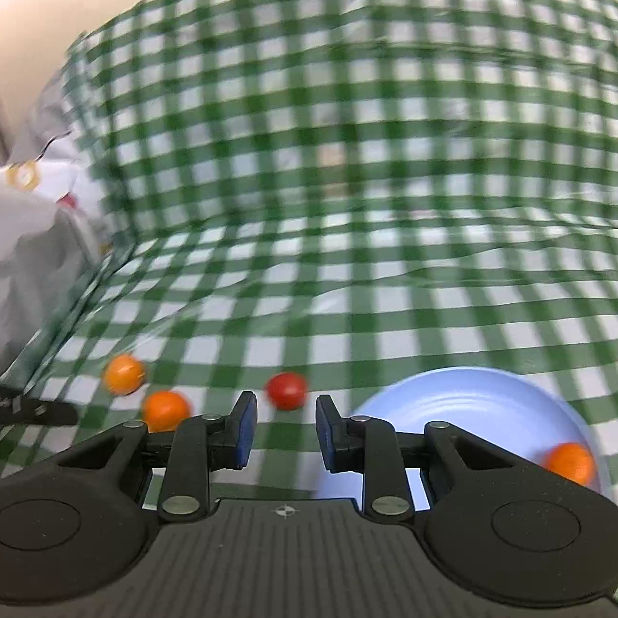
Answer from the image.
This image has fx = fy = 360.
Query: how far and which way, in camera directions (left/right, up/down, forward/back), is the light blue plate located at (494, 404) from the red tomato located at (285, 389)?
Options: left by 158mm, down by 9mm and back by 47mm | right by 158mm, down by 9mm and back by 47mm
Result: right by 158mm, down by 9mm and back by 47mm
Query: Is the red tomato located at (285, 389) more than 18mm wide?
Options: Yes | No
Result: Yes
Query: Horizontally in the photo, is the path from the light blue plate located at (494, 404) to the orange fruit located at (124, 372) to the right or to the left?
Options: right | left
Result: left
